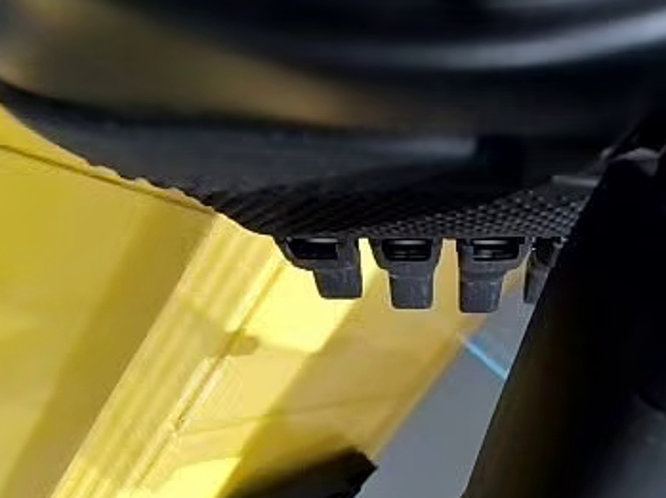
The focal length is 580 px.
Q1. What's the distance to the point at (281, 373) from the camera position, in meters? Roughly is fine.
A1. approx. 0.45 meters

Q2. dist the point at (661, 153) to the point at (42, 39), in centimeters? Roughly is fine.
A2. approx. 5 centimeters

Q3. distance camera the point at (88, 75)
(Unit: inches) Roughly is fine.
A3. approx. 2 inches

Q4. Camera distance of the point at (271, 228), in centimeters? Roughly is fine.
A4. approx. 10 centimeters

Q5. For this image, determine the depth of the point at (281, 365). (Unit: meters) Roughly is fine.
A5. approx. 0.44 meters

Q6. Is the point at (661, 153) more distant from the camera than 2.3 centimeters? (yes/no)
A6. yes

